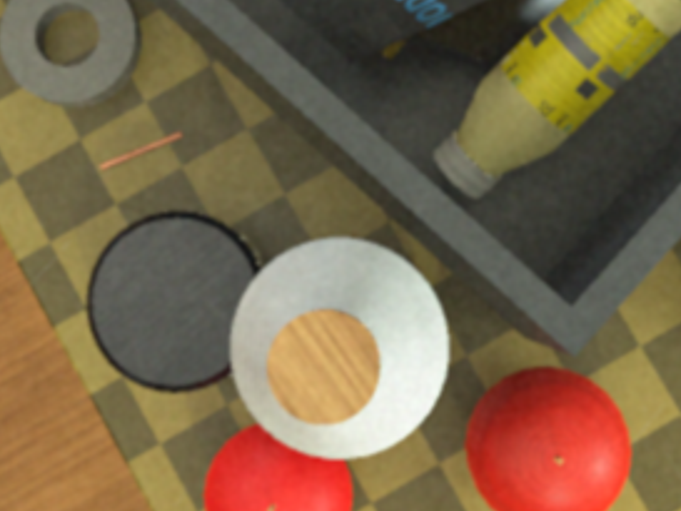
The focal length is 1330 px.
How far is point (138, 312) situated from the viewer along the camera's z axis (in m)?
0.621

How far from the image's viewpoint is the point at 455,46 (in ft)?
2.041

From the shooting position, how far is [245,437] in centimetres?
60.8

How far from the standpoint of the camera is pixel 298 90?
0.485m

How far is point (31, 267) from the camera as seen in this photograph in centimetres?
65.8
